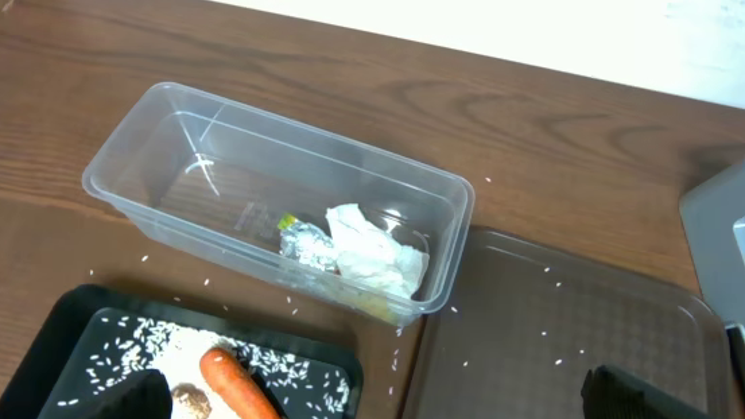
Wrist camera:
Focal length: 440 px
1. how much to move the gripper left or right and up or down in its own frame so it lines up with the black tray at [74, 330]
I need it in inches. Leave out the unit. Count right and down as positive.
(-10.7, 6.9)
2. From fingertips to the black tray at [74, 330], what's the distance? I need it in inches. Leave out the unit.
15.8
